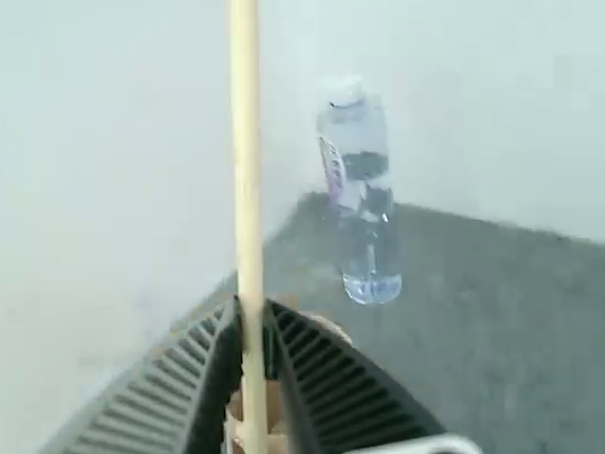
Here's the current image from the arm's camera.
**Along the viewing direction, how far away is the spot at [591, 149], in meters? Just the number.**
0.530

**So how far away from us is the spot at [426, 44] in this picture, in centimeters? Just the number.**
56.2

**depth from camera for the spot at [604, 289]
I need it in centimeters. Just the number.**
48.5

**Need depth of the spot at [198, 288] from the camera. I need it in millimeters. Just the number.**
652

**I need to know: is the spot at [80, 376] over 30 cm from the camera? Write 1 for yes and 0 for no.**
1

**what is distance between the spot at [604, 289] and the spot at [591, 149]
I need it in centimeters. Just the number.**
14.3

